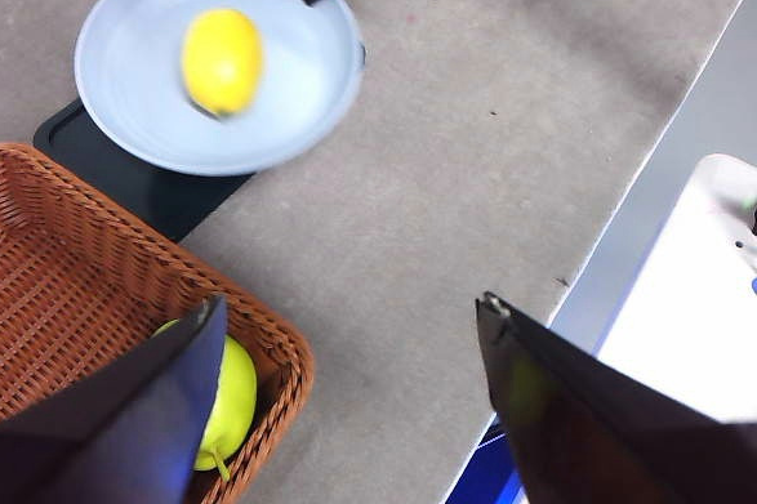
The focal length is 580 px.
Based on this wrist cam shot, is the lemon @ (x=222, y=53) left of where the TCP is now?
Yes.
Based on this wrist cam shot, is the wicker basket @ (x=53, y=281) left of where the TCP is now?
Yes.
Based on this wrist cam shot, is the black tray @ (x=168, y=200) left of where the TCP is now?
Yes.
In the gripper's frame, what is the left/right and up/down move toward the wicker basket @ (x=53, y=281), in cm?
Left: 21.6 centimetres; down: 13.5 centimetres.
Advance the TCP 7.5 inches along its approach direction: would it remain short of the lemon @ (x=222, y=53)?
Yes.
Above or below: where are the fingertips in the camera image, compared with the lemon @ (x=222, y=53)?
Below.
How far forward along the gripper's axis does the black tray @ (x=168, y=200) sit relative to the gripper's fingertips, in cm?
Approximately 31.9 centimetres.
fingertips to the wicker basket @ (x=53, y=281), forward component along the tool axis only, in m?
Approximately 0.260 metres.
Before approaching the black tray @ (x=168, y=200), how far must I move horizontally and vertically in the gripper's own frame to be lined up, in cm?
Left: 14.7 centimetres; down: 9.5 centimetres.
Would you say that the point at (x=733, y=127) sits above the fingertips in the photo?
Yes.
